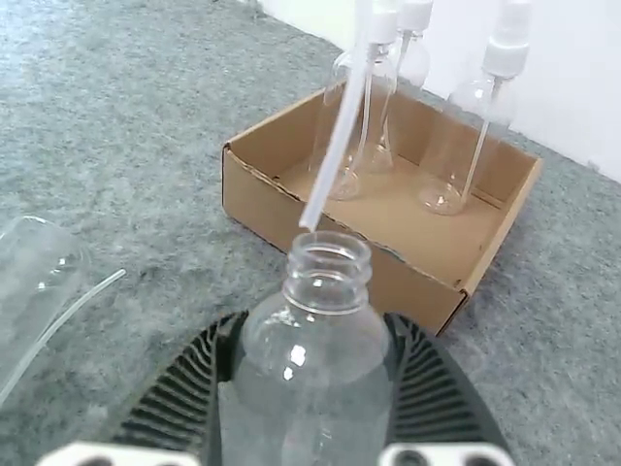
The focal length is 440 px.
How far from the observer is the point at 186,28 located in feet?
1.629

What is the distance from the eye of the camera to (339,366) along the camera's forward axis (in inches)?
4.12

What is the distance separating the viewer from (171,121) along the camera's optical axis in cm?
38.3

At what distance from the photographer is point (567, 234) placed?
0.359 m

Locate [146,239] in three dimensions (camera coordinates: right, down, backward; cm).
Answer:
(-10.9, 0.3, -27.7)

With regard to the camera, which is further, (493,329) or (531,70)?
(531,70)

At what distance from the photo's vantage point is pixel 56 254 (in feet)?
0.825

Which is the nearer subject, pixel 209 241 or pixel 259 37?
pixel 209 241

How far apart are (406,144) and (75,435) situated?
0.313 m

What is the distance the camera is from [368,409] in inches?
4.19

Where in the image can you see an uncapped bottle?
(319, 329)

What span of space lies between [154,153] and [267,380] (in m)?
0.284

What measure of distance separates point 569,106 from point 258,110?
1.053 ft

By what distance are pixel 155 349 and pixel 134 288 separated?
4.5 cm

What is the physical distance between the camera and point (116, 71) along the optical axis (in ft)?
1.398

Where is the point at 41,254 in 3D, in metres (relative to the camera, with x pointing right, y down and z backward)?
(-0.158, 0.012, -0.250)

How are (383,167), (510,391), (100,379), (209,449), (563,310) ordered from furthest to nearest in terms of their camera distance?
(383,167), (563,310), (510,391), (100,379), (209,449)

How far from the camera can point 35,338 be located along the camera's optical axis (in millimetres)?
214
